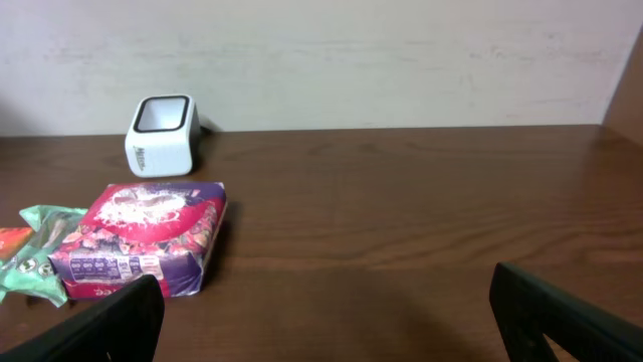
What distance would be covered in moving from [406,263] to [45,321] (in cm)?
32.5

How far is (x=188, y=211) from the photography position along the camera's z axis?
1.010 feet

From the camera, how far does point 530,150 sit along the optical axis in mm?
530

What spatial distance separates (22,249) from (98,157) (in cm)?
28.0

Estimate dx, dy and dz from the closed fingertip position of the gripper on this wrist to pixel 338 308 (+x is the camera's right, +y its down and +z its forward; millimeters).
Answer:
(17, 76, 187)

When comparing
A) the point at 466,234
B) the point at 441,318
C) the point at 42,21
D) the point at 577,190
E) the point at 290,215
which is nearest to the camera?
the point at 441,318

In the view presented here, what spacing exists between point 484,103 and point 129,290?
0.644m

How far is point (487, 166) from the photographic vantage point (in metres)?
0.487

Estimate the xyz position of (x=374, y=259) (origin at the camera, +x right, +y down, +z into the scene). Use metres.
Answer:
(0.056, 0.081, 0.329)

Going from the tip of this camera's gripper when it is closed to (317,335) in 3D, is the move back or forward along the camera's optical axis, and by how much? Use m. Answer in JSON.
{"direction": "forward", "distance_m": 0.166}

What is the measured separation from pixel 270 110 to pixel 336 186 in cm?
22.9

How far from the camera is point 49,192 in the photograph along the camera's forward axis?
1.461 feet

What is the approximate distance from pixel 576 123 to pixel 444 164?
0.335m

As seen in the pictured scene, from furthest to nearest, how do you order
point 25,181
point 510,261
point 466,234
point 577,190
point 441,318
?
1. point 25,181
2. point 577,190
3. point 466,234
4. point 510,261
5. point 441,318

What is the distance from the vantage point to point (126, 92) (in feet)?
1.881

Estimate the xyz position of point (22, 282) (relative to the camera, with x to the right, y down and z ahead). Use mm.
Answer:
(-247, 86, 270)

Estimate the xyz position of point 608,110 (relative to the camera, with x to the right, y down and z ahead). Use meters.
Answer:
(0.540, -0.130, 0.602)

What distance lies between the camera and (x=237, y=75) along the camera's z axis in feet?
1.845

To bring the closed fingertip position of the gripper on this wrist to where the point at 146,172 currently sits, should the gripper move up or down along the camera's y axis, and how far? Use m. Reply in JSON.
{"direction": "up", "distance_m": 0.045}

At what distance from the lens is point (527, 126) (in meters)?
0.616

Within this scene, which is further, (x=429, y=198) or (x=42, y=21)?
(x=42, y=21)

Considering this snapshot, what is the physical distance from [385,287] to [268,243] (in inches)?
5.14

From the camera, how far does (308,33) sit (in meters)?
0.531

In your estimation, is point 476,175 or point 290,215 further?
point 476,175

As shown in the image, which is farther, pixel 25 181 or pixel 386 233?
pixel 25 181

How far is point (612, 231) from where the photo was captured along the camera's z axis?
1.174 feet

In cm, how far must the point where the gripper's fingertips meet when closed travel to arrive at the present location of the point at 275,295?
21.5
